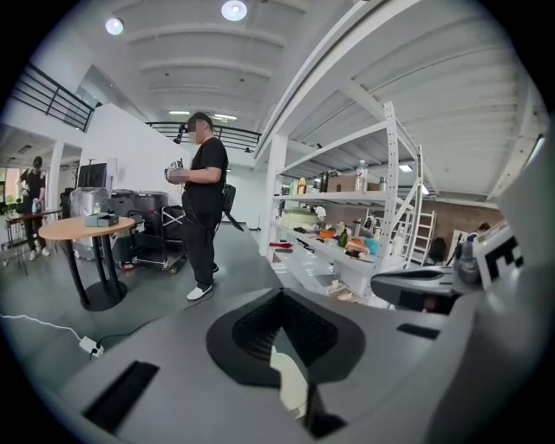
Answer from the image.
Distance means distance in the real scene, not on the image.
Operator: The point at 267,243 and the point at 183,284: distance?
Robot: 57.7 inches
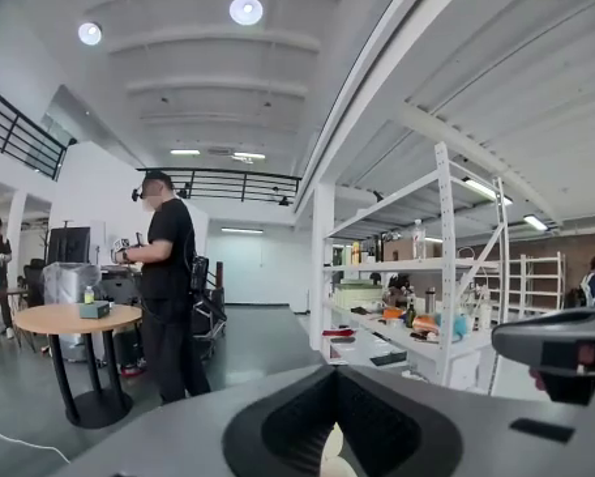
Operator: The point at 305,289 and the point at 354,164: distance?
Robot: 152.8 inches
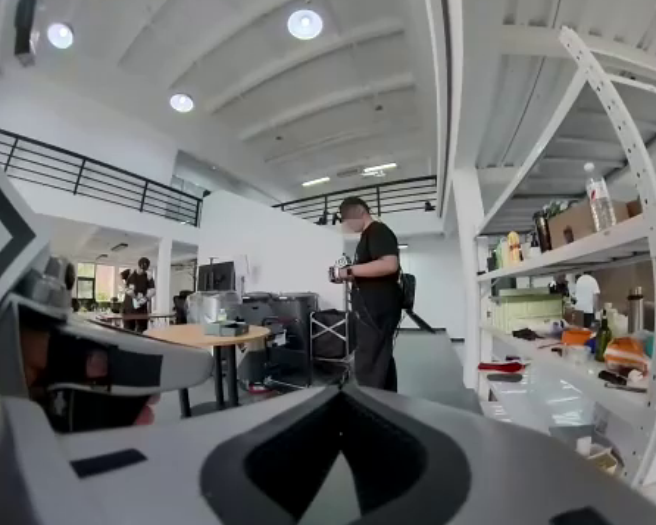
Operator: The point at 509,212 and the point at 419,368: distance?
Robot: 84.0 inches
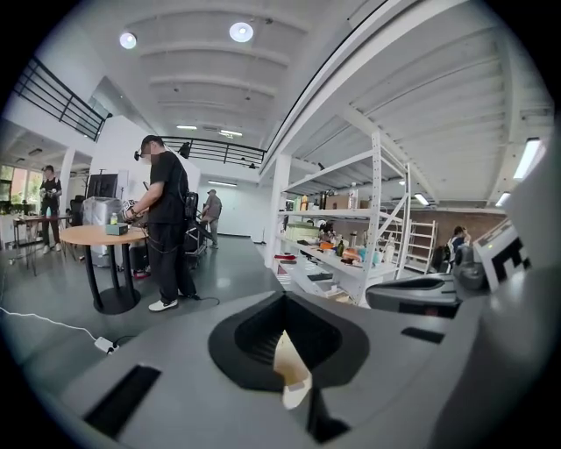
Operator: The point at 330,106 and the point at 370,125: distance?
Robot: 28.0 inches
